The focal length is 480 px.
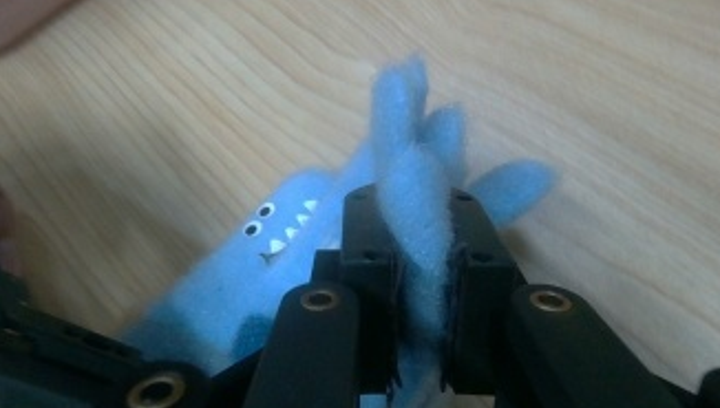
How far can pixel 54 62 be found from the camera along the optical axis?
0.694 ft

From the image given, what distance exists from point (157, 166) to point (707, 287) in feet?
0.57

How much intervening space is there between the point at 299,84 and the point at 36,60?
13.1cm

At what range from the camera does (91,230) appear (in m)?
0.17

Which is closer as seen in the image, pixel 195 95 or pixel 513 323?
pixel 513 323

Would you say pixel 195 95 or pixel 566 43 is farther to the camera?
pixel 195 95

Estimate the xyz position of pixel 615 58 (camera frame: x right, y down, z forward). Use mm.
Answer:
(81, -47, 153)

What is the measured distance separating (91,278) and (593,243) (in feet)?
0.51

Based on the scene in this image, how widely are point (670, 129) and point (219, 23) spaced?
0.17 metres

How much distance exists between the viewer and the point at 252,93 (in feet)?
0.59

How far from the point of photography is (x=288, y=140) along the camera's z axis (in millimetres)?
166

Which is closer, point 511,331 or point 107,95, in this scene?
point 511,331

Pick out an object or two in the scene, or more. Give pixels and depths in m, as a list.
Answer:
- glove (257, 272): 0.110 m

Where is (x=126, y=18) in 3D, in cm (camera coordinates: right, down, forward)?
(-10.4, -8.3, 21.4)

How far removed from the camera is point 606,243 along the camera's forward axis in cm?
12.9

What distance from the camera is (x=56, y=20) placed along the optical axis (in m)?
0.22

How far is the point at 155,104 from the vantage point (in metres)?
0.19

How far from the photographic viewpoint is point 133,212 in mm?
167
